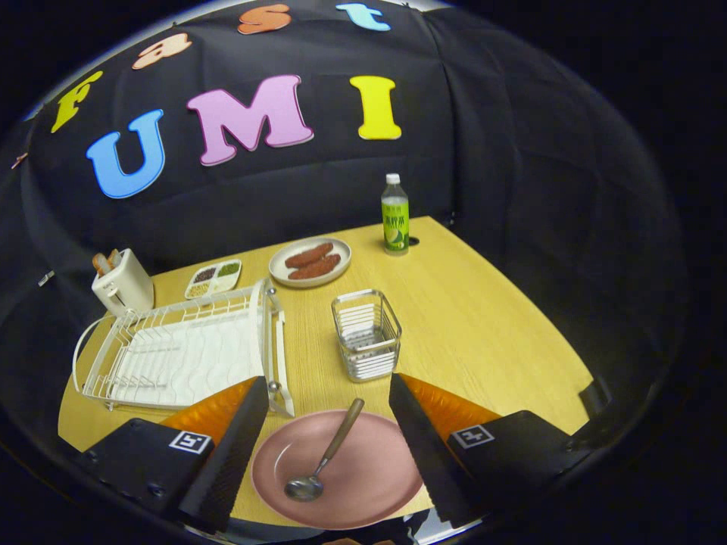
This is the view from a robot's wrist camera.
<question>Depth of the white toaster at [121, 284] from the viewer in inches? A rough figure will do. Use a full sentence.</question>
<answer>The estimated depth of the white toaster at [121, 284] from the camera is 15 in.</answer>
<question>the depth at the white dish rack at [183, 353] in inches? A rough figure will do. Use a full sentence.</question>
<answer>The range from the camera to the white dish rack at [183, 353] is 14 in.</answer>
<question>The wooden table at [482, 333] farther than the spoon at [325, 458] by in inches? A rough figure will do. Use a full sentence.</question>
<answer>The camera's distance to the wooden table at [482, 333] is greater than its distance to the spoon at [325, 458] by 6 in.</answer>
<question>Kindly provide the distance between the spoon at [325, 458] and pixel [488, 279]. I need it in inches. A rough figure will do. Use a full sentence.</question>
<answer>The segment joining the spoon at [325, 458] and pixel [488, 279] has a length of 18 in.</answer>
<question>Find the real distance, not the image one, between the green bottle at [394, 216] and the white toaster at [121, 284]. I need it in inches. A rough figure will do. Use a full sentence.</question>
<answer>Measured point to point, the green bottle at [394, 216] and the white toaster at [121, 284] are 26 in apart.</answer>
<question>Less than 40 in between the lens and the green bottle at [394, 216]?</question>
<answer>Yes</answer>
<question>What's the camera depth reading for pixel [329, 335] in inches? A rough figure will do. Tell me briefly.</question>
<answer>From the lens, pixel [329, 335] is about 15 in away.</answer>
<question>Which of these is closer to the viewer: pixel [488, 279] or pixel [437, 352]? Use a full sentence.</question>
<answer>Comparing pixel [488, 279] with pixel [437, 352], the nearer to the camera is pixel [437, 352].</answer>
